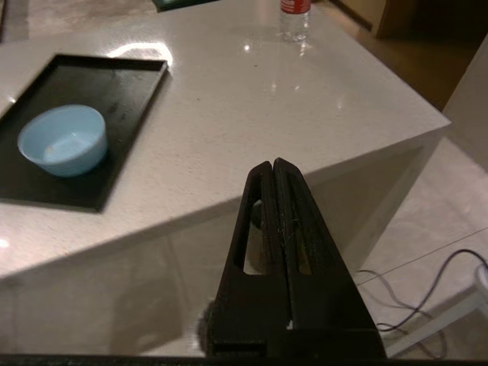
<question>Based on this photo, what's the distance between the dish and the tray?</question>
<answer>136 mm</answer>
<question>How wide is the dish, so I know how far to open the claw?</question>
<answer>125 mm</answer>
